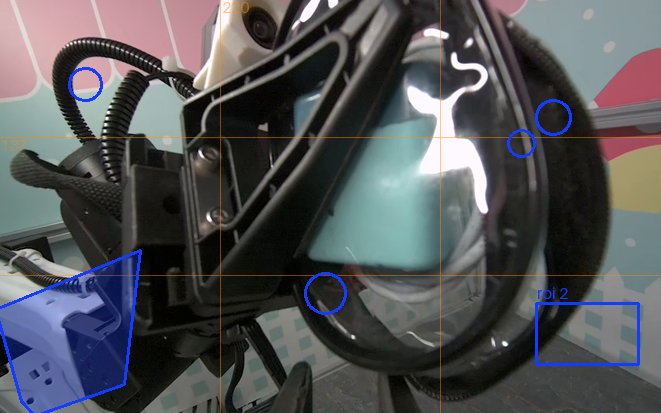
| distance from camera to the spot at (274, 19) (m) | 0.148 |
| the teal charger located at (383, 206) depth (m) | 0.070 |
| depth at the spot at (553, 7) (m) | 0.538 |
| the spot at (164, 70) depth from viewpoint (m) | 0.170 |
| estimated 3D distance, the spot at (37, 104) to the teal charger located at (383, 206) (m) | 0.668 |
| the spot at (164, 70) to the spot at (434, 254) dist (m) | 0.176 |
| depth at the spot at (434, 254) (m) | 0.064 |
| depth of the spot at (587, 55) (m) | 0.503 |
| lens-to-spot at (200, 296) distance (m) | 0.082 |
